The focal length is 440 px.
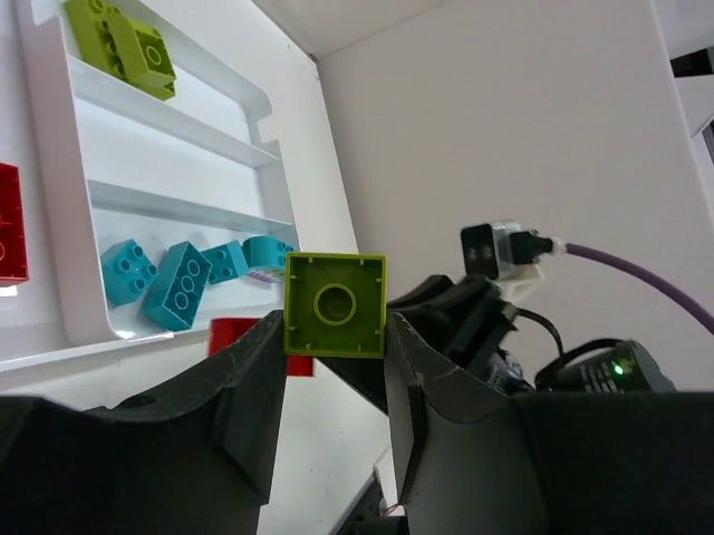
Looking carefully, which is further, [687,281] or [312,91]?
[312,91]

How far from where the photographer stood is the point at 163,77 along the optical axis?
0.326 m

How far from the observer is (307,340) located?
139mm

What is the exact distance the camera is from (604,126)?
27.19 inches

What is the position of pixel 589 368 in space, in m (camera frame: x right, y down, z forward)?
(0.134, 0.055, 0.253)

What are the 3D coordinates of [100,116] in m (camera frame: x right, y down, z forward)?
(-0.192, -0.117, 0.320)

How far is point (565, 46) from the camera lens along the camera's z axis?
27.81 inches

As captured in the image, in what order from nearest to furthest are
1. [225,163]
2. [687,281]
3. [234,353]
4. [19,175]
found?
[234,353] → [19,175] → [225,163] → [687,281]

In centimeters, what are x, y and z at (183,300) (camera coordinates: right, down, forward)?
(-13.2, 2.0, 32.7)

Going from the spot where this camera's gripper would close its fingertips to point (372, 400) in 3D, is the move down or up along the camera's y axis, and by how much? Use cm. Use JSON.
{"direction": "down", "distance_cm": 5.5}

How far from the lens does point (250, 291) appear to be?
447mm

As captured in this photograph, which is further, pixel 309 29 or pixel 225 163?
pixel 309 29

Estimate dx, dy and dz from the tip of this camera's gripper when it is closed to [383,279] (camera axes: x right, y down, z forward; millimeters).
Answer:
(13, -14, -12)

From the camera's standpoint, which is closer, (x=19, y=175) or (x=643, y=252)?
(x=19, y=175)

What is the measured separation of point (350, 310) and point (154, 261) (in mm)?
253

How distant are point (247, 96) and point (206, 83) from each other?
54 millimetres

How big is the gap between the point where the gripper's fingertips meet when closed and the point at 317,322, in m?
0.013

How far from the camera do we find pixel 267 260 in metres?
0.428

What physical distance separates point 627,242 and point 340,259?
695 millimetres

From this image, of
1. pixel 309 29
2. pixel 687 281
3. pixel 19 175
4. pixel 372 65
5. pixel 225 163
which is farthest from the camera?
pixel 372 65

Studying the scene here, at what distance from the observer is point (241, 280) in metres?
0.437

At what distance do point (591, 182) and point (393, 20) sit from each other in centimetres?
45.2

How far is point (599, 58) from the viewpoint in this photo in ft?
2.265

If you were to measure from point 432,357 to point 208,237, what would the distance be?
1.133ft

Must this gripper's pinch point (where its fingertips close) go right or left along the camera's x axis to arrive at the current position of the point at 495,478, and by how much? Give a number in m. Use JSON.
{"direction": "right", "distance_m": 0.020}

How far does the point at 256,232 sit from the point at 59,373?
0.255 meters

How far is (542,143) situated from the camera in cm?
72.0
